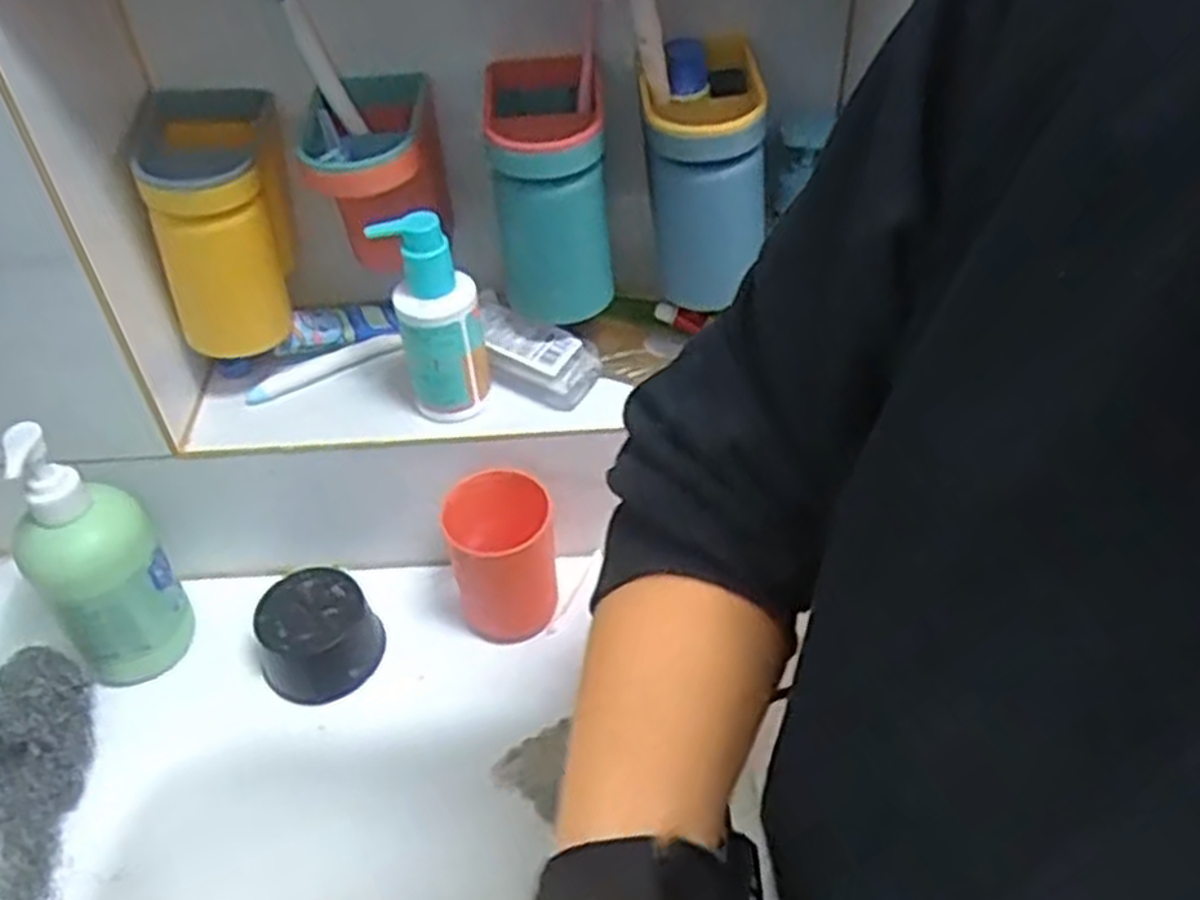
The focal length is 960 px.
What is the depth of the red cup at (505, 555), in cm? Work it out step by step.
Endpoints: (487, 469), (521, 641)
Actual span: about 11.2 cm
Span in pixels = sqrt((521 - 487)^2 + (641 - 469)^2) = 175 px
Depth = focal length * actual span / span in pixels = 960 * 11.2 / 175 = 61.4 cm
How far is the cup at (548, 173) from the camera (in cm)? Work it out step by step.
Endpoints: (539, 56), (557, 325)
Actual span: about 16.5 cm
Span in pixels = sqrt((557 - 539)^2 + (325 - 56)^2) = 270 px
Depth = focal length * actual span / span in pixels = 960 * 16.5 / 270 = 58.7 cm
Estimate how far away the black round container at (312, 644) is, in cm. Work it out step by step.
Endpoints: (319, 567), (319, 705)
Actual span: about 8.8 cm
Span in pixels = 705 - 567 = 138 px
Depth = focal length * actual span / span in pixels = 960 * 8.8 / 138 = 61.2 cm
